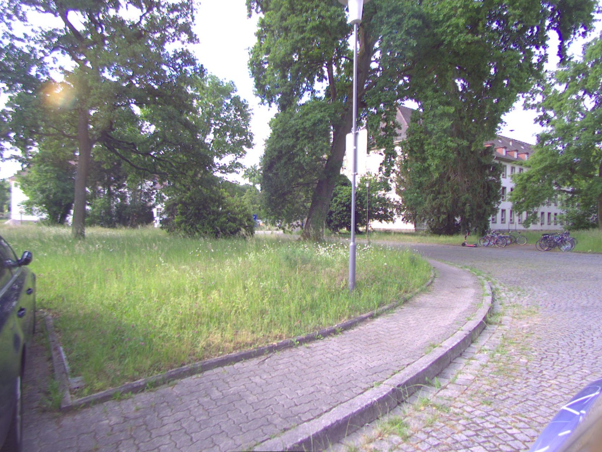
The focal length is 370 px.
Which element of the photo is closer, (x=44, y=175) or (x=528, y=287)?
(x=528, y=287)

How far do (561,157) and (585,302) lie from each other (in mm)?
39436

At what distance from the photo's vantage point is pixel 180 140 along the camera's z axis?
2054 cm

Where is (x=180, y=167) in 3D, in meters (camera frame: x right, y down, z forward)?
(-8.06, -3.75, 24.28)

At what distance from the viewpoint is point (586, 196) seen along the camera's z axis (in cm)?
4365

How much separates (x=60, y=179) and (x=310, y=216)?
33.1 meters

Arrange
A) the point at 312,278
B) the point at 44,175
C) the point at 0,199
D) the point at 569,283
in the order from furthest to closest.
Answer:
the point at 44,175, the point at 0,199, the point at 569,283, the point at 312,278

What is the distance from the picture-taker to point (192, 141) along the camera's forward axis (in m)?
17.7

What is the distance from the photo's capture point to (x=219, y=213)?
25.1 metres

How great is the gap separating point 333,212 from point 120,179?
76.1 ft

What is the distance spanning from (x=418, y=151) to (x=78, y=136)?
16.0 metres

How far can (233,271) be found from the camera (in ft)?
20.0

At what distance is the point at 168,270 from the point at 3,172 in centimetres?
1323

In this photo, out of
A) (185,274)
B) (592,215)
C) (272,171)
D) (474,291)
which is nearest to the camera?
(185,274)

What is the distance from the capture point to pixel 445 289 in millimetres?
8711

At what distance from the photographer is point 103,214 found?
38373 mm

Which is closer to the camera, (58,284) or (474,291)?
(58,284)

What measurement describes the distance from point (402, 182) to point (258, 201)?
22.1 metres

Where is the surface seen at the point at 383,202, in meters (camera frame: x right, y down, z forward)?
(8.70, -2.46, 40.24)

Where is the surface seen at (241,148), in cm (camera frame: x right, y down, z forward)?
(-609, -757, 3764)

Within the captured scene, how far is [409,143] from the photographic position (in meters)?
15.3

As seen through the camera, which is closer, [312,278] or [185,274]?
[185,274]

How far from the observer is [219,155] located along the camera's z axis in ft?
150
